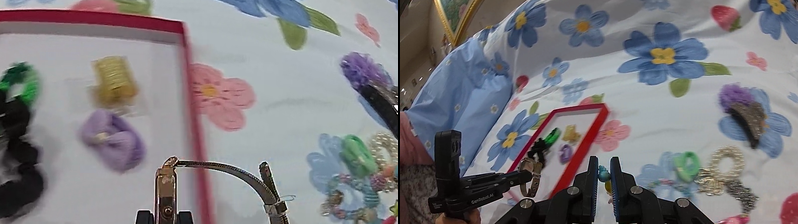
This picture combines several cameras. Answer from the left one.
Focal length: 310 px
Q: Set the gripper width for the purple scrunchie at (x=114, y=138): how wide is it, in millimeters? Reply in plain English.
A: Edge to edge, the purple scrunchie at (x=114, y=138) spans 33 mm.
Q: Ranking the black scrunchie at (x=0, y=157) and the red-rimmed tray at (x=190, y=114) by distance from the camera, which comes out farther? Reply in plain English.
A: Between the black scrunchie at (x=0, y=157) and the red-rimmed tray at (x=190, y=114), the more distant from the lens is the red-rimmed tray.
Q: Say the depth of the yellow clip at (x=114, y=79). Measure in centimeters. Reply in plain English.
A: The yellow clip at (x=114, y=79) lies at roughly 23.6 cm from the camera.
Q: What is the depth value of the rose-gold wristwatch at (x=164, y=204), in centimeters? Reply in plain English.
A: The range from the camera to the rose-gold wristwatch at (x=164, y=204) is 11.6 cm.
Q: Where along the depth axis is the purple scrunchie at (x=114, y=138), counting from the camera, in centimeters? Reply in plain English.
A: From the viewpoint of this photo, the purple scrunchie at (x=114, y=138) is 21.9 cm away.
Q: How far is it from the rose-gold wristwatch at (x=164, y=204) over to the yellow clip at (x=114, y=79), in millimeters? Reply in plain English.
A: The segment joining the rose-gold wristwatch at (x=164, y=204) and the yellow clip at (x=114, y=79) has a length of 144 mm.
